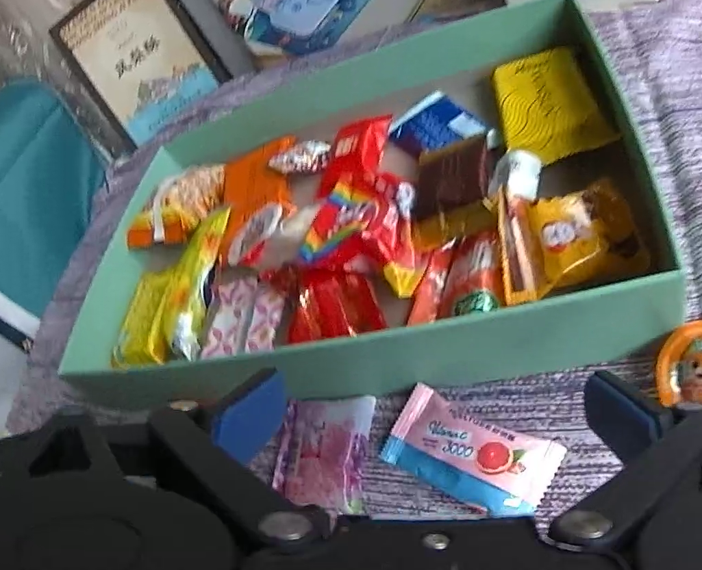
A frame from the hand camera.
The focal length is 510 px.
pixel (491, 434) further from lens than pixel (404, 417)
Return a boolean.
false

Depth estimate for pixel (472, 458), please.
about 0.193 metres

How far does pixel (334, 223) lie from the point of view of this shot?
about 0.288 metres

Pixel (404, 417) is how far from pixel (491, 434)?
about 0.044 metres

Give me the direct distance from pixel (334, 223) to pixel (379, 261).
about 0.044 metres

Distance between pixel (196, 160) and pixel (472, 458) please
about 0.369 metres

